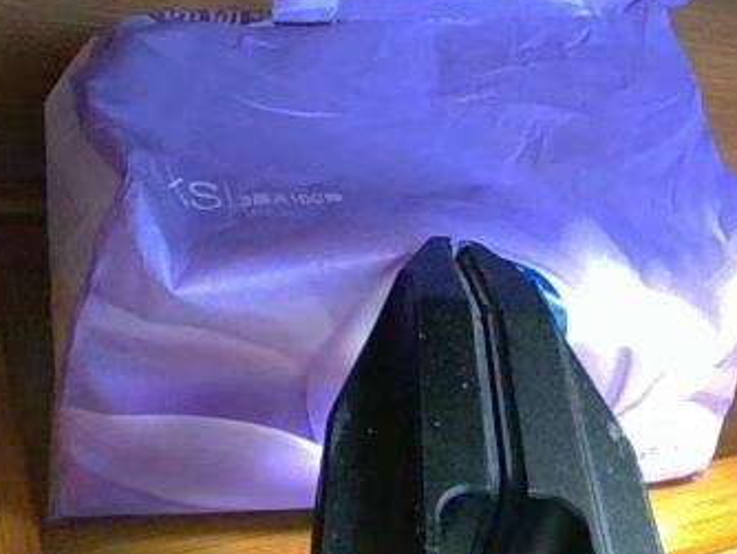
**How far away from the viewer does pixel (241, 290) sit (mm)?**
Around 119 millimeters

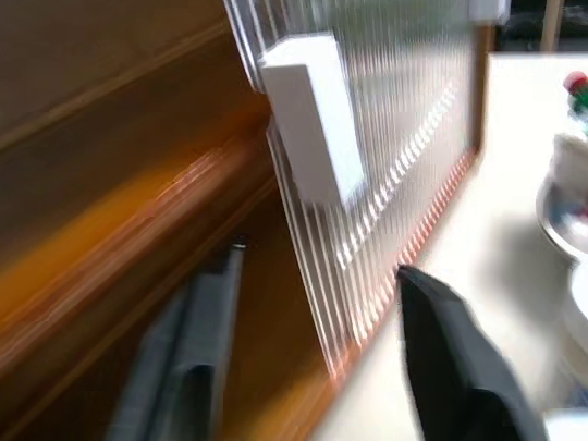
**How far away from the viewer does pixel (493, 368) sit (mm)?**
Around 73 millimeters

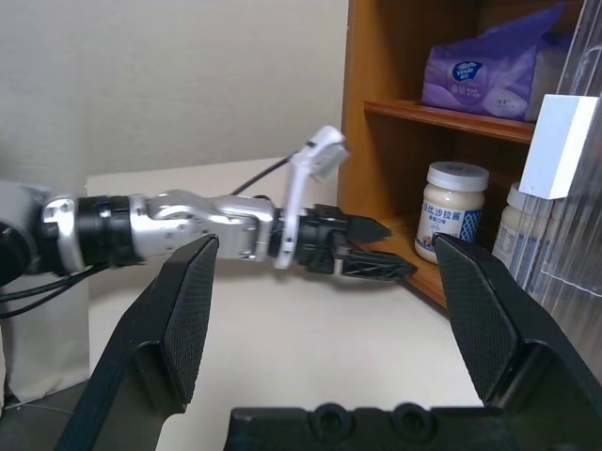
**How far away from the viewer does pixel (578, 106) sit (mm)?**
Around 165 millimeters

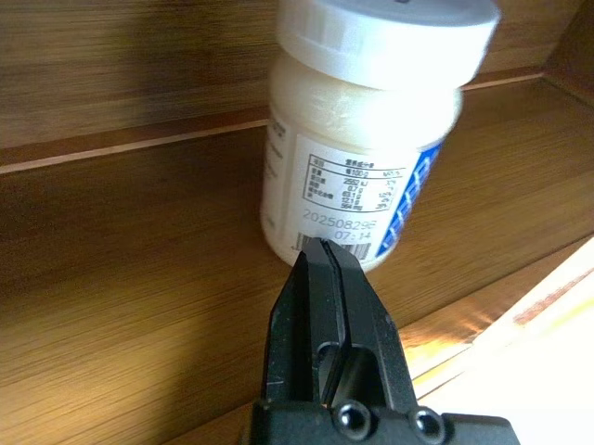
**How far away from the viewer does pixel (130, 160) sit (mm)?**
Around 207 millimeters

